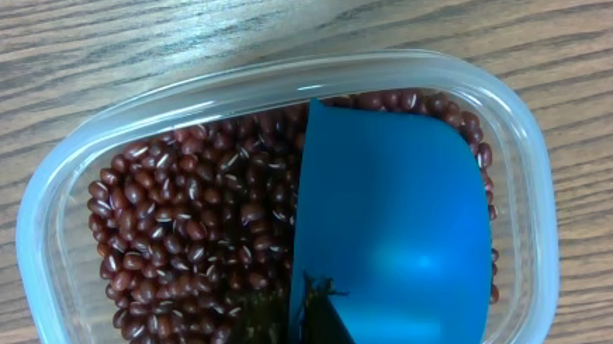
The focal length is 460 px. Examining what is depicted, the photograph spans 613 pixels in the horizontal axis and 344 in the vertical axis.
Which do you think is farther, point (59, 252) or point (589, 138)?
point (589, 138)

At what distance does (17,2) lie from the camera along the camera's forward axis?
6.97 inches

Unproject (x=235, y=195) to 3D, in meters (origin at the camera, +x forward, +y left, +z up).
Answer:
(0.149, 0.023, -0.008)

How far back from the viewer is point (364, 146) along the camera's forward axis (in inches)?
4.74

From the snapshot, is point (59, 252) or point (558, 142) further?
point (558, 142)

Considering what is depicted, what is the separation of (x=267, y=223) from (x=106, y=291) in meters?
0.06

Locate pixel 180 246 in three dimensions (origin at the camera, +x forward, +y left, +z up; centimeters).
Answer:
(15.0, 4.1, -2.4)

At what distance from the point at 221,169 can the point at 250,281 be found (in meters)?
0.04

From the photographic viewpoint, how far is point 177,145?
151 millimetres

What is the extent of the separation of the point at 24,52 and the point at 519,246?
20.2cm

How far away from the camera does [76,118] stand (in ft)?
0.62

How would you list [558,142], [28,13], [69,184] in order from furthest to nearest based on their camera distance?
[558,142]
[28,13]
[69,184]

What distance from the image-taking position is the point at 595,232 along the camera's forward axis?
0.22 meters

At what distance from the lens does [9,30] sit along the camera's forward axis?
0.588 ft

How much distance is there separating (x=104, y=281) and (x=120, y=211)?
0.094ft

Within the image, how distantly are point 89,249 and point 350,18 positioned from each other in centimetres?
13.3

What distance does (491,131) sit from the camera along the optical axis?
13.9cm

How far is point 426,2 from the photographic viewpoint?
0.623ft

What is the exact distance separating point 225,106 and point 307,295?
0.187 feet

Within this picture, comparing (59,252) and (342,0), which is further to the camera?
(342,0)

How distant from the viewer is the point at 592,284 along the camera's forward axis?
0.23 m

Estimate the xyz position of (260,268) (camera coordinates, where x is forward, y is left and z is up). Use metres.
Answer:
(0.152, 0.015, -0.032)

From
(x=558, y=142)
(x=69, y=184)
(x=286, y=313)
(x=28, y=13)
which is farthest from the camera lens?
(x=558, y=142)
